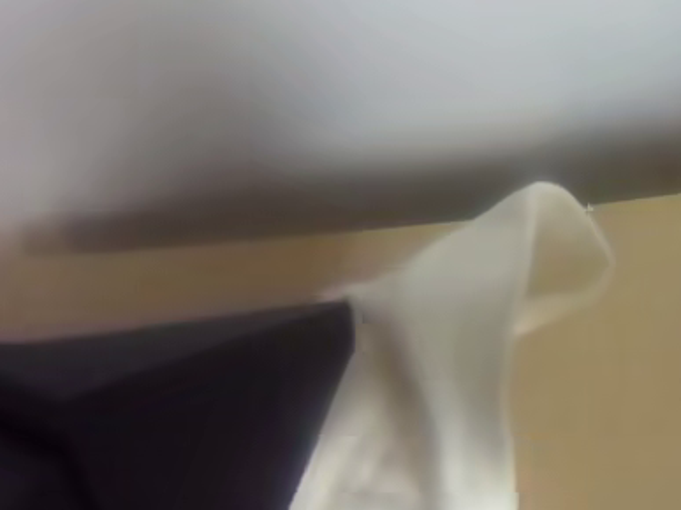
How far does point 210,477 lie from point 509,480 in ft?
0.554

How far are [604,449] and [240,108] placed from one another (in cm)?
39.1

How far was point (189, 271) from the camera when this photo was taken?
0.425 m

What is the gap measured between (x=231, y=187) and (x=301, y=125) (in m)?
0.138

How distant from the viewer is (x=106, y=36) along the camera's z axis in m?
0.476

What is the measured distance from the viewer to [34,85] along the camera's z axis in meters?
0.583

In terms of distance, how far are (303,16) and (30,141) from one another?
480 millimetres

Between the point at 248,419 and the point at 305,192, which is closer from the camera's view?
the point at 248,419

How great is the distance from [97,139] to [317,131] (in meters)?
0.287

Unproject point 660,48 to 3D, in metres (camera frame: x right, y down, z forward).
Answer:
(0.189, -0.124, 0.310)

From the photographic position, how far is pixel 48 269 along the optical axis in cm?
58.0

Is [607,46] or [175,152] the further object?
[175,152]

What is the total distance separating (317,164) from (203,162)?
5.09 inches

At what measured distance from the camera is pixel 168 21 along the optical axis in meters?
0.436

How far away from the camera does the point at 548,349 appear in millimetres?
240

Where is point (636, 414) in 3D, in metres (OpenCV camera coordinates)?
(0.106, 0.063, 0.202)

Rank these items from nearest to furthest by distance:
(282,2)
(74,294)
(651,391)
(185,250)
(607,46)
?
1. (651,391)
2. (607,46)
3. (282,2)
4. (185,250)
5. (74,294)

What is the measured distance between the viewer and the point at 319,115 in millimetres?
466

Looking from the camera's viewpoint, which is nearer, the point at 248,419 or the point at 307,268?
the point at 248,419

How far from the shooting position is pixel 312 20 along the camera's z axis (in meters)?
0.390

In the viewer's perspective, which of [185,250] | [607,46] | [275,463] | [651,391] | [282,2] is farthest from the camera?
[185,250]

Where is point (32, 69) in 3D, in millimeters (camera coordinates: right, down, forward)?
(-340, -171, 560)

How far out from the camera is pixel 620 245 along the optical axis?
0.808ft
